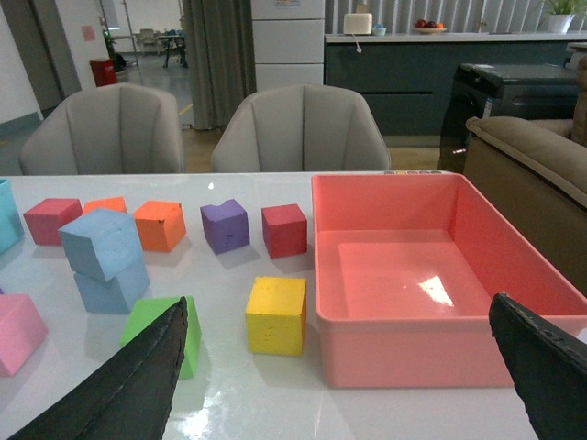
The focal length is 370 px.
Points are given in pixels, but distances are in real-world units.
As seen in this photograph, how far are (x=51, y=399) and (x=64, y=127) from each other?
0.904m

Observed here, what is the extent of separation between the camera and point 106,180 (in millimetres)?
859

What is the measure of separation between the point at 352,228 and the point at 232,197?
0.895ft

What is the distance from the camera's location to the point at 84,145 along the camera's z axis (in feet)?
3.476

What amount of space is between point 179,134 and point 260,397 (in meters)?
0.835

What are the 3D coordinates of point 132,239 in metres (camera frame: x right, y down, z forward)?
(-0.202, 0.019, 0.455)

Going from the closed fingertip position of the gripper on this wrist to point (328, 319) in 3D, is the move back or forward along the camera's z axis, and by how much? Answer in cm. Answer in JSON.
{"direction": "forward", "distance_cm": 21.1}

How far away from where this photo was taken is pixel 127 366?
7.4 cm

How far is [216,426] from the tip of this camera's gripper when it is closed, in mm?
305

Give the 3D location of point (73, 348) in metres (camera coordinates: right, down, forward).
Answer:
(-0.258, 0.146, 0.424)

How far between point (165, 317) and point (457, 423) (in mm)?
351

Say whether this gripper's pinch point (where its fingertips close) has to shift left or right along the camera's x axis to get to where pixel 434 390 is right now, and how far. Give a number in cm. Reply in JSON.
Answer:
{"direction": "right", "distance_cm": 13.5}

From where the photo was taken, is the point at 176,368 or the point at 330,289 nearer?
the point at 176,368

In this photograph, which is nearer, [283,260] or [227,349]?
[227,349]

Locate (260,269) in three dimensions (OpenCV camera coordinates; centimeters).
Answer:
(-5.2, 6.7, 55.2)

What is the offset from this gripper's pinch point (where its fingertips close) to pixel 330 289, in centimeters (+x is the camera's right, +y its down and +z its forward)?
(4.2, 6.6, 40.2)

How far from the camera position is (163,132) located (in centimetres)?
100.0

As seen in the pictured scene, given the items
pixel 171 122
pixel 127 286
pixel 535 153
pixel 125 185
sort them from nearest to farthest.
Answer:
pixel 127 286 → pixel 125 185 → pixel 171 122 → pixel 535 153

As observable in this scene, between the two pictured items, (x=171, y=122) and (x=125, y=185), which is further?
(x=171, y=122)

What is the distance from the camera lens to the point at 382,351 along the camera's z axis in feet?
1.090

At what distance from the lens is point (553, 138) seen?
1.175 meters

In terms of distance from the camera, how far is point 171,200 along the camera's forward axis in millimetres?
761

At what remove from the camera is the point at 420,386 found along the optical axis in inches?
14.43

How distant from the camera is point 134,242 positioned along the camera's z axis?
0.459 meters

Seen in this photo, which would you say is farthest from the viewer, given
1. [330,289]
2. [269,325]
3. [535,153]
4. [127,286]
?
[535,153]

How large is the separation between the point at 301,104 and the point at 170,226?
59.9cm

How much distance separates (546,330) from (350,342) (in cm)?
25.7
